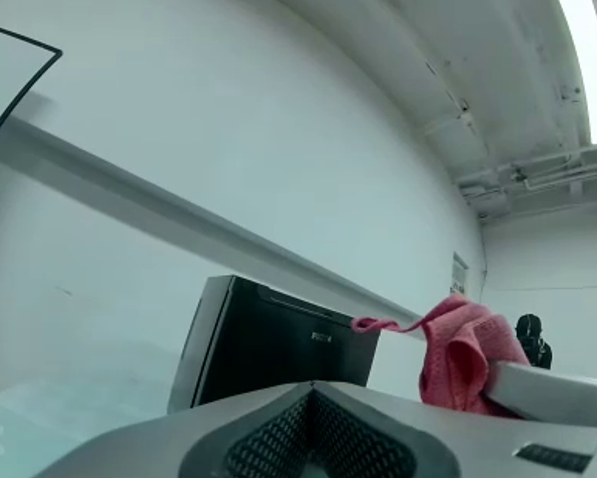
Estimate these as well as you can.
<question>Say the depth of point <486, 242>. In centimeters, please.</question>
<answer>approximately 254cm</answer>
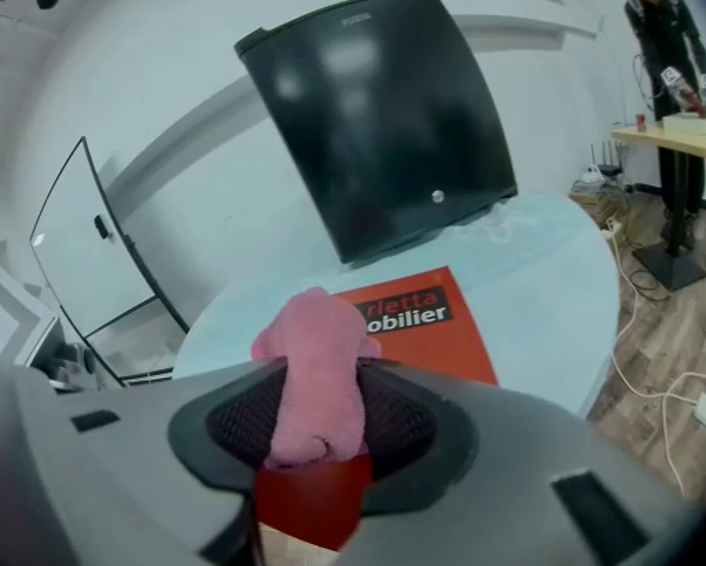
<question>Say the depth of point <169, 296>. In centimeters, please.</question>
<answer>approximately 103cm</answer>
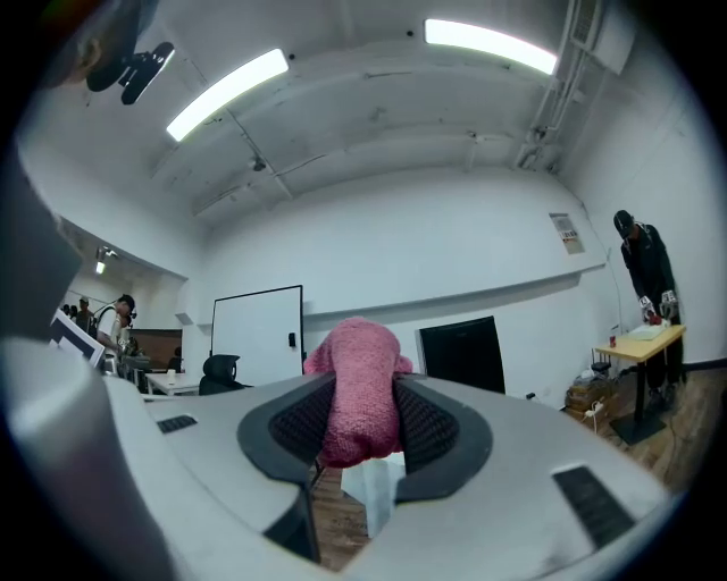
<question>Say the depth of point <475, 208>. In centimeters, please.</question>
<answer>approximately 152cm</answer>
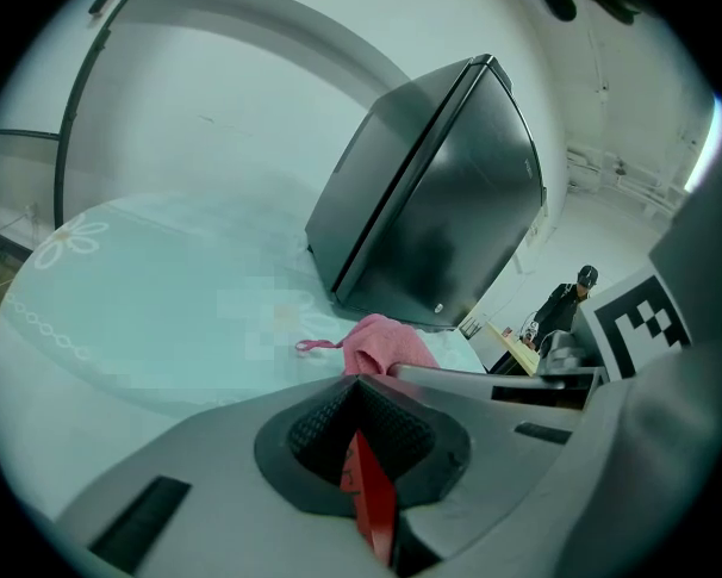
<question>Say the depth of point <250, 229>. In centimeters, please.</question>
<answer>approximately 38cm</answer>
